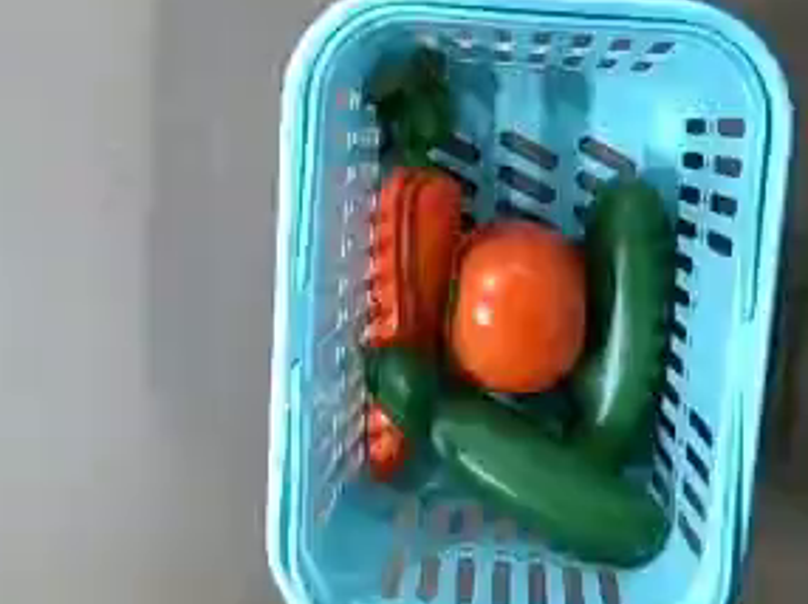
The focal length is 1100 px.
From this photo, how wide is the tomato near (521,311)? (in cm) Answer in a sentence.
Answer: The width across the tomato near (521,311) works out to 6 cm.
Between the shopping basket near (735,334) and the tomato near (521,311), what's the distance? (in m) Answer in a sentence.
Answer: In the real scene, the shopping basket near (735,334) and the tomato near (521,311) are separated by 0.11 m, point to point.
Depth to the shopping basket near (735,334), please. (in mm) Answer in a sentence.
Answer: The range from the camera to the shopping basket near (735,334) is 442 mm.
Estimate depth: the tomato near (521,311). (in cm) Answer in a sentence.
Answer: The tomato near (521,311) is at a depth of 51 cm.
